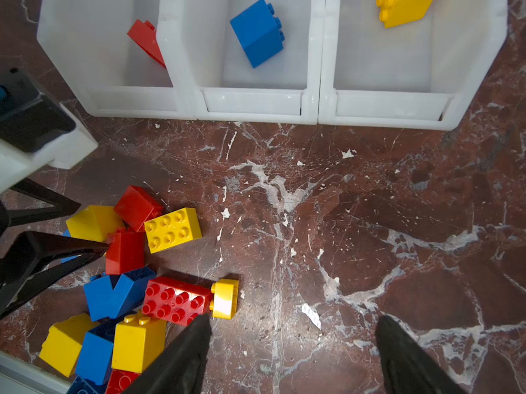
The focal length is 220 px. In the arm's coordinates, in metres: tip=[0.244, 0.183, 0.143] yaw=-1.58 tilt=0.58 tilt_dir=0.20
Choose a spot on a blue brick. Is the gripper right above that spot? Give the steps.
Blue brick: pixel (255, 25)
Spot straight below the gripper: (306, 263)
Offset right in the image ≈ -0.043 m
Offset up in the image ≈ 0.216 m
Image right, in the arm's axes = (cos(yaw), sin(yaw)) = (cos(-1.58), sin(-1.58)) = (-0.009, -1.000)
Image up, in the arm's axes = (-sin(yaw), cos(yaw)) = (1.000, -0.009)
Move = offset right × image right + offset up × image up = -0.043 × (-0.009, -1.000) + 0.216 × (1.000, -0.009) = (0.216, 0.041) m
New position = tip + move = (0.244, 0.183) + (0.216, 0.041) = (0.460, 0.224) m
Distance to move = √(0.216² + 0.041²) = 0.220 m
Lined up (within 0.02 m)? 0.220 ≥ 0.02, so no
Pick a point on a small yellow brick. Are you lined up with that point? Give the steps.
Small yellow brick: pixel (141, 331)
Spot straight below the gripper: (306, 263)
Offset right in the image ≈ -0.155 m
Offset up in the image ≈ -0.056 m
Image right, in the arm's axes = (cos(yaw), sin(yaw)) = (cos(-1.58), sin(-1.58)) = (-0.009, -1.000)
Image up, in the arm's axes = (-sin(yaw), cos(yaw)) = (1.000, -0.009)
Move = offset right × image right + offset up × image up = -0.155 × (-0.009, -1.000) + (-0.056) × (1.000, -0.009) = (-0.055, 0.156) m
New position = tip + move = (0.244, 0.183) + (-0.055, 0.156) = (0.189, 0.339) m
Distance to move = √((-0.055)² + 0.156²) = 0.165 m
Lined up (within 0.02 m)? 0.165 ≥ 0.02, so no
